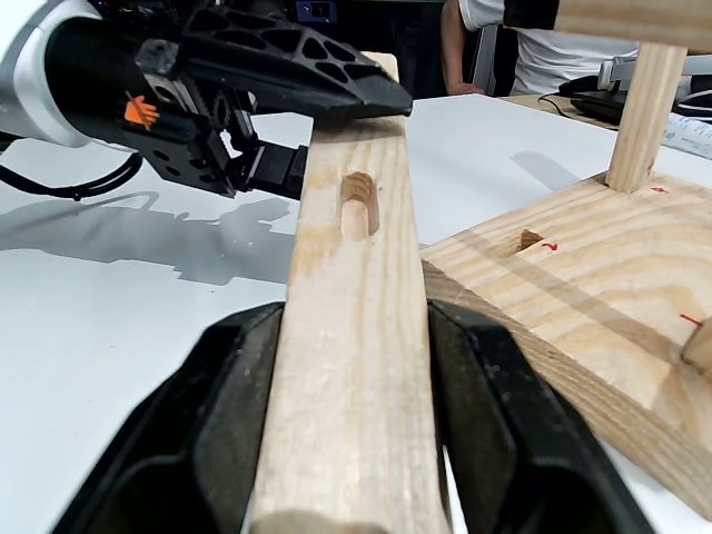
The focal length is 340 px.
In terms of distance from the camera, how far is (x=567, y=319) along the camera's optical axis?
0.133 meters

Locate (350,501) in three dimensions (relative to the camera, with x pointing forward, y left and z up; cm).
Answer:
(6.6, 0.1, -4.2)

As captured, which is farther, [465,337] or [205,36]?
[205,36]

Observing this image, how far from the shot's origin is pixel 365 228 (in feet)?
0.363

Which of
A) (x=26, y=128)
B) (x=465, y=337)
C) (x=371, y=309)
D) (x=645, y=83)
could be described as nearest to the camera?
(x=465, y=337)

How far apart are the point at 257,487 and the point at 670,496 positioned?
0.426 ft

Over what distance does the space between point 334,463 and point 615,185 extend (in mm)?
262

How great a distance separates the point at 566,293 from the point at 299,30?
144 millimetres

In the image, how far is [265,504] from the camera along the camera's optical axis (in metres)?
0.066

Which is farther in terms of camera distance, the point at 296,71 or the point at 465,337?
the point at 296,71

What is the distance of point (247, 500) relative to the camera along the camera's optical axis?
0.225 feet

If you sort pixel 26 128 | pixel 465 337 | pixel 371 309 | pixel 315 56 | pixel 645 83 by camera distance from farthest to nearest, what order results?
pixel 645 83 → pixel 26 128 → pixel 315 56 → pixel 371 309 → pixel 465 337

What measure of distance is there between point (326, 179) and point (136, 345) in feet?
0.415

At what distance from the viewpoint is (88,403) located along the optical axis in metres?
0.142

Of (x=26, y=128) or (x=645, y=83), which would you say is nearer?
(x=26, y=128)

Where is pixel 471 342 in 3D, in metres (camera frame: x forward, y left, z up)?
(0.069, -0.024, -0.011)

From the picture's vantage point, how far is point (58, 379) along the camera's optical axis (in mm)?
151

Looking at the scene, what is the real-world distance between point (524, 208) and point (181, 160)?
0.610 feet

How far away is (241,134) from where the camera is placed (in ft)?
0.532

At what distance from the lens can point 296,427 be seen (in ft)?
0.242

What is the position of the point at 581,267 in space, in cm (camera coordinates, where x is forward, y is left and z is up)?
(15.9, -10.6, 0.9)

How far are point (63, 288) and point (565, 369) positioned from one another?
26.4 cm

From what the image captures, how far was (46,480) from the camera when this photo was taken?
118mm
